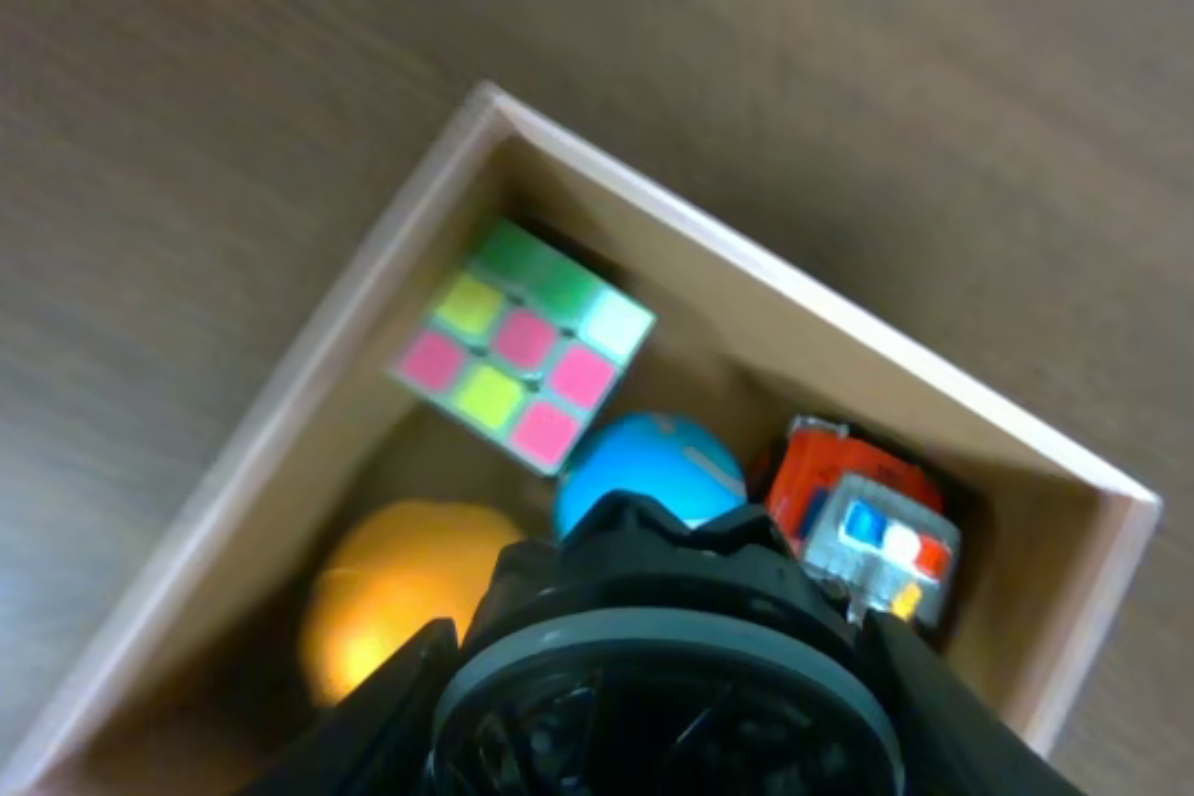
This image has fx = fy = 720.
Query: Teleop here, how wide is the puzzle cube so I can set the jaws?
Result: 6.2 cm
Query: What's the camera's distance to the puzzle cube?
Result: 22.9 cm
